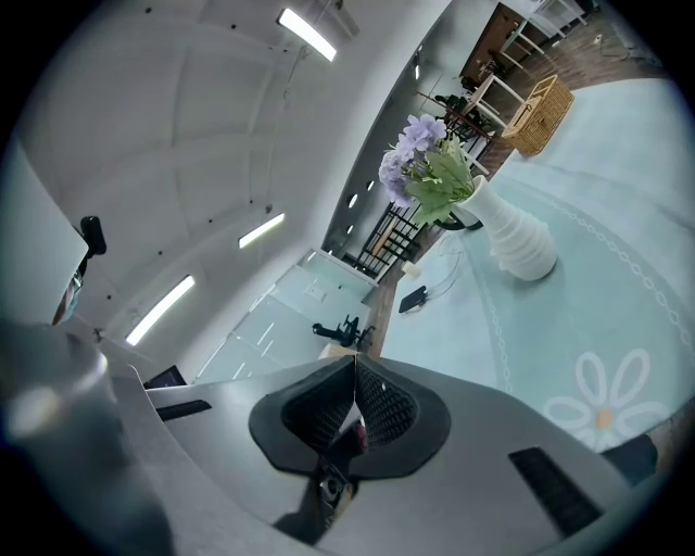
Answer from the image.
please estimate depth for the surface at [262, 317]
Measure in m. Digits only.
3.07

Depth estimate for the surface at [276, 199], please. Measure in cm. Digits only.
369

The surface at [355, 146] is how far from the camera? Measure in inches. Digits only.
115

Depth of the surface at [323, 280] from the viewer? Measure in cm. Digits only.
422

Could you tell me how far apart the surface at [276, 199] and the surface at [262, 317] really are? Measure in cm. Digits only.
288

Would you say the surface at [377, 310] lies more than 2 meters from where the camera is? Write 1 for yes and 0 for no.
1

